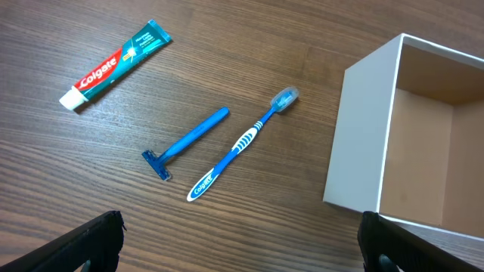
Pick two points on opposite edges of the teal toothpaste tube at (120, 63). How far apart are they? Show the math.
True span ≈ 14.2 cm
Edges: (68, 108), (162, 28)
Span in pixels = √((162 − 68)² + (108 − 28)²) = 123 px
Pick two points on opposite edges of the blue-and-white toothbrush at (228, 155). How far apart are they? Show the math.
True span ≈ 18.6 cm
Edges: (187, 197), (295, 87)
Span in pixels = √((295 − 187)² + (197 − 87)²) = 154 px
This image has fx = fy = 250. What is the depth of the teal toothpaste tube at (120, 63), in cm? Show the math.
Depth = focal length × true span / span in pixels = 250 × 14.2 / 123 = 28.9 cm
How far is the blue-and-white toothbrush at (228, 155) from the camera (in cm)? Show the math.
Depth = focal length × true span / span in pixels = 250 × 18.6 / 154 = 30.2 cm
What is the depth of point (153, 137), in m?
0.292
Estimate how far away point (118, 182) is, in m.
0.280
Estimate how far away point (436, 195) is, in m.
0.343
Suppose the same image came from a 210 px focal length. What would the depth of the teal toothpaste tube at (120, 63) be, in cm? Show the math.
Depth = focal length × true span / span in pixels = 210 × 14.2 / 123 = 24.2 cm
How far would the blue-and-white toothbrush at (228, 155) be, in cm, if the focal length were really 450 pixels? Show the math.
Depth = focal length × true span / span in pixels = 450 × 18.6 / 154 = 54.4 cm
